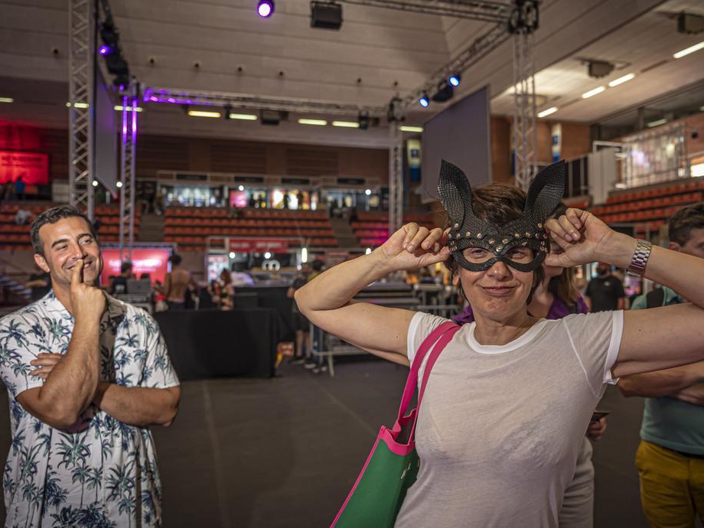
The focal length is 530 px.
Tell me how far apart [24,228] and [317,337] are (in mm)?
16700

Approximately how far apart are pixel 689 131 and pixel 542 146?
517 cm

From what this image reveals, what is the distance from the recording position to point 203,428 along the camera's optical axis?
5.17 m

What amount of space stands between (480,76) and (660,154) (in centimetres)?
716

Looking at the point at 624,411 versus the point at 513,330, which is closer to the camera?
the point at 513,330

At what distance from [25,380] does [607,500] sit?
336 cm

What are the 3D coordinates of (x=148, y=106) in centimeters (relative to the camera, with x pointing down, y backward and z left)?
(-574, -1994, 737)

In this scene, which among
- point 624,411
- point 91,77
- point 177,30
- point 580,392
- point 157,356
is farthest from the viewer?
point 177,30

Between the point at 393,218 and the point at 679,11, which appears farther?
the point at 393,218

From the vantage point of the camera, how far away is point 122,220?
1312 cm

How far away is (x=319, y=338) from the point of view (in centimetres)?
832

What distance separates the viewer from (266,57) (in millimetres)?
16547

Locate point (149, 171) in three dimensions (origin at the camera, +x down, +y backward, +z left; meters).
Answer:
(-4.17, -24.52, 9.01)

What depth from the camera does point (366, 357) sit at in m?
9.28

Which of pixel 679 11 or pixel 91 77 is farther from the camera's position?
pixel 679 11

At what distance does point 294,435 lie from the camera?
491cm

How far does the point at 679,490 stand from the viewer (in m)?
1.79

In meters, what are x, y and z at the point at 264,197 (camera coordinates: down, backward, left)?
(-3.10, -25.27, 4.06)

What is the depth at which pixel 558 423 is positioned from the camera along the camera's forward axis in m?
1.07

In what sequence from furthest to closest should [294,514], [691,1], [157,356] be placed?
1. [691,1]
2. [294,514]
3. [157,356]

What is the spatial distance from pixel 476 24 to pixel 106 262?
1193 centimetres

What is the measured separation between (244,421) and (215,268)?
44.2ft

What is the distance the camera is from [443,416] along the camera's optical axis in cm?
115
